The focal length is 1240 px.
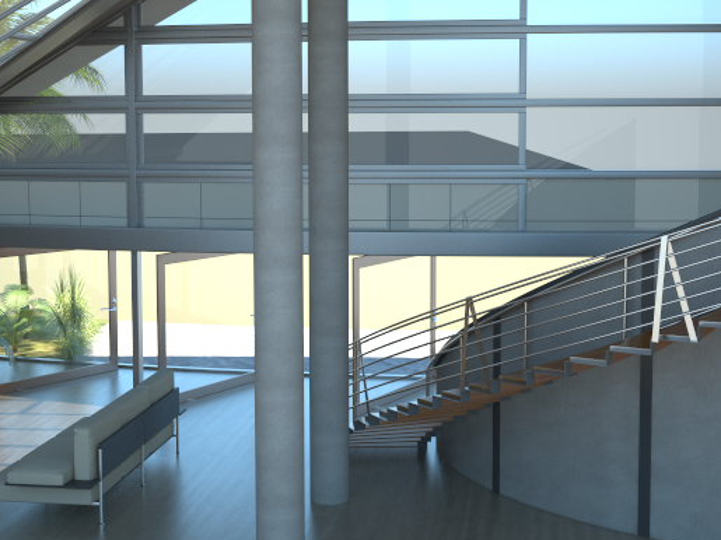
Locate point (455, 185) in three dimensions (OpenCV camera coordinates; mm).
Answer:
(1182, -1055, 15427)

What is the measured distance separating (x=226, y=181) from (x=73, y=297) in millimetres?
3262

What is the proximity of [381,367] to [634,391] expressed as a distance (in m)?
5.44

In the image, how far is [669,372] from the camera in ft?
35.2

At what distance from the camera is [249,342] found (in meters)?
17.3

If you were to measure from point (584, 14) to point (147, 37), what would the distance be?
18.0ft

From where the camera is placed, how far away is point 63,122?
16.3m

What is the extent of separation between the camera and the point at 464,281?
2820cm

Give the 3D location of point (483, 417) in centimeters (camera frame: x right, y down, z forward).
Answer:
(122, 146, 1242)

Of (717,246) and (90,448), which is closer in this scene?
(717,246)

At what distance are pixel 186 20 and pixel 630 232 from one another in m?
6.15

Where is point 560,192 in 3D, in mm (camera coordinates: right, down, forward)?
(2471, -963, 15359)

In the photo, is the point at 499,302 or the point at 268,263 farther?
the point at 499,302

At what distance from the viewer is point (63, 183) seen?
16354 millimetres

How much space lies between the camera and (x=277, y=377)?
30.9 ft

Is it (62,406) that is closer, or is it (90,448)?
(90,448)

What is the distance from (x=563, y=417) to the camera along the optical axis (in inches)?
451

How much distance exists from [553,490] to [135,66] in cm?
787

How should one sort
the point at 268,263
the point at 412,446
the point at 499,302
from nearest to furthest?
the point at 268,263 → the point at 412,446 → the point at 499,302

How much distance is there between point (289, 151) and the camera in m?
9.24

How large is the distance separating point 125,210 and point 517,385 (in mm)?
7313

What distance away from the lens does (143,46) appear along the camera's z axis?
15.9m

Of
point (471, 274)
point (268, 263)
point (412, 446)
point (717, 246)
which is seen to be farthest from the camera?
point (471, 274)
